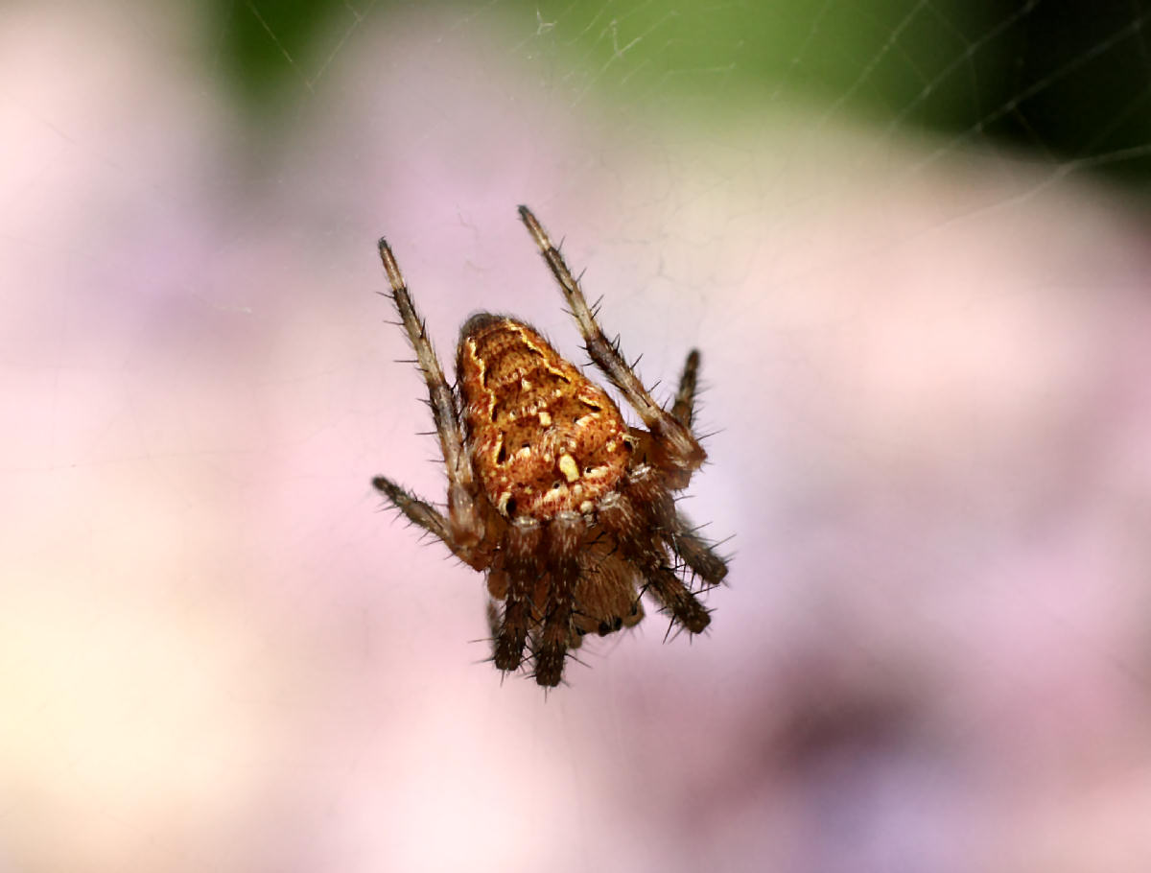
(1) What's the z-distance of the spider from the camera?
Solution: Approximately 3.0 cm
